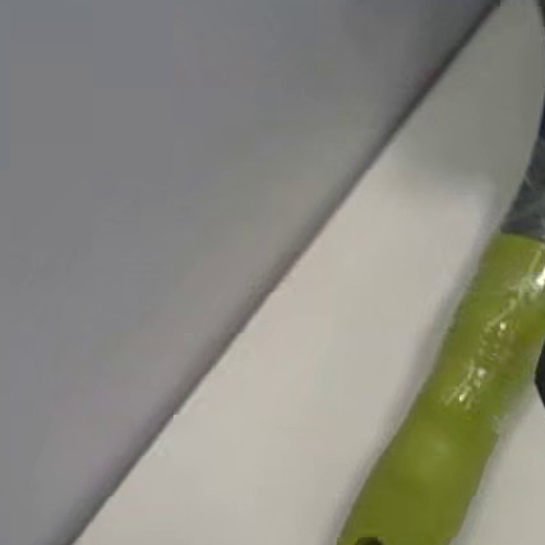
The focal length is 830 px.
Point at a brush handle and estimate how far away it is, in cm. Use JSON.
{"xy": [516, 303], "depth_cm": 23.0}
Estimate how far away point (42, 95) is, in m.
0.205
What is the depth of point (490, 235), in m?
0.267
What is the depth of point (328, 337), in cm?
29.1
